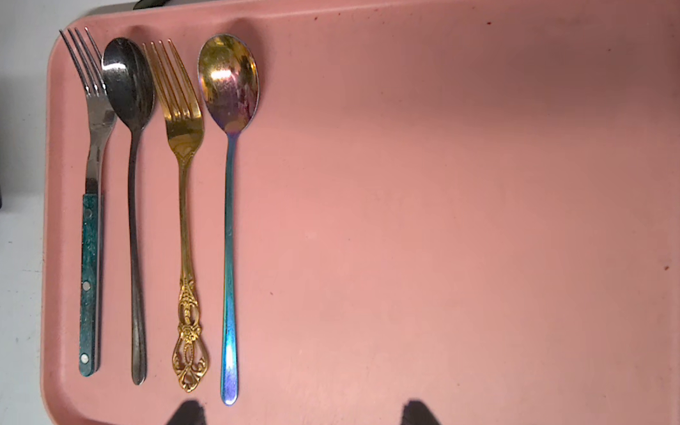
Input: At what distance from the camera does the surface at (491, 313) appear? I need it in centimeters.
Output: 24.3
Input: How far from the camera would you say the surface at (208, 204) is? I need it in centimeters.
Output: 27.0
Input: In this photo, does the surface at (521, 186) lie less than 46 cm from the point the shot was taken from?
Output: yes
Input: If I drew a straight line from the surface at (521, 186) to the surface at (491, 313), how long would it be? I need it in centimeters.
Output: 6.5
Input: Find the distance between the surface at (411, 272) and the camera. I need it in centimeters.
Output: 24.9
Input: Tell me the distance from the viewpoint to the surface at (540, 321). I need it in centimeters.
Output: 23.9
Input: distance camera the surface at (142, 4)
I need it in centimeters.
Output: 27.2
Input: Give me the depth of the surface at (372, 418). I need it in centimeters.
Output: 25.8
